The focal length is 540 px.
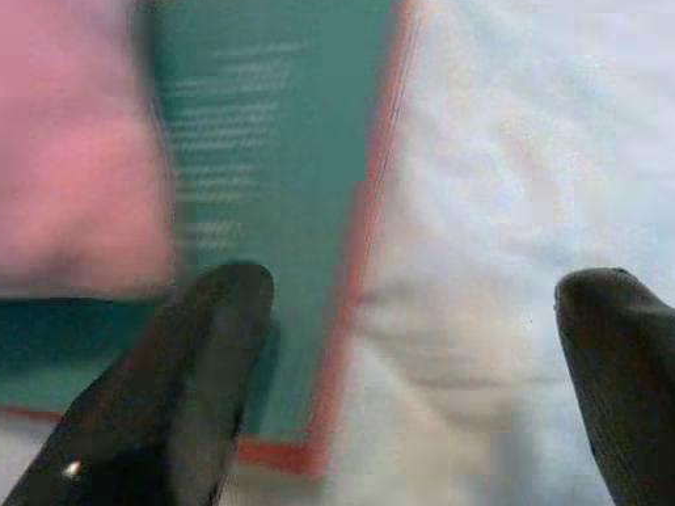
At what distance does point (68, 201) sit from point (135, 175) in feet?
0.05

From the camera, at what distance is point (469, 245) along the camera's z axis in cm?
17.5

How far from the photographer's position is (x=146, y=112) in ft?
0.45

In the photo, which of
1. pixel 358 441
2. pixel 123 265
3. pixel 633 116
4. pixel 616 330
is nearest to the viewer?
pixel 616 330

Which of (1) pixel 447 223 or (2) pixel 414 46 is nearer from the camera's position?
(1) pixel 447 223

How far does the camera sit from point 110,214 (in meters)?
0.11

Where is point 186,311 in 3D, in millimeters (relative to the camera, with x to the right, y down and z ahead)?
(-22, 9, 81)

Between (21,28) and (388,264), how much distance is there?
115 millimetres

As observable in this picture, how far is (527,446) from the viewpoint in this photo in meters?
0.16

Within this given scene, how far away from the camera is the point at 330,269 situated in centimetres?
13.7

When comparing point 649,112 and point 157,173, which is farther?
point 649,112

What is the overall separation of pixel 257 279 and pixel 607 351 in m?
0.06

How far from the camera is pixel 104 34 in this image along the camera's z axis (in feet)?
0.43

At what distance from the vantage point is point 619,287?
8.3 cm

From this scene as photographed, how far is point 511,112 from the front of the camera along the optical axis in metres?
0.21

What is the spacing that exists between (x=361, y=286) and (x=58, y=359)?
87 mm

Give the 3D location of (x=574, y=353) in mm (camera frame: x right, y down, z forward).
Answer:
(42, 18, 92)

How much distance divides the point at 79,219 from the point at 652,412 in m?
0.10

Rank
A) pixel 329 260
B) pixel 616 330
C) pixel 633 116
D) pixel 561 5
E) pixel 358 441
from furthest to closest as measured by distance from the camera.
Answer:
1. pixel 561 5
2. pixel 633 116
3. pixel 358 441
4. pixel 329 260
5. pixel 616 330

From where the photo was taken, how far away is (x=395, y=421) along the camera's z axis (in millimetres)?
161

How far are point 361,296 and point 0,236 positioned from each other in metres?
0.10

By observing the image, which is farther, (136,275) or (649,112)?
(649,112)

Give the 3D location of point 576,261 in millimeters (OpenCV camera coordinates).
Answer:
(79, 3, 171)
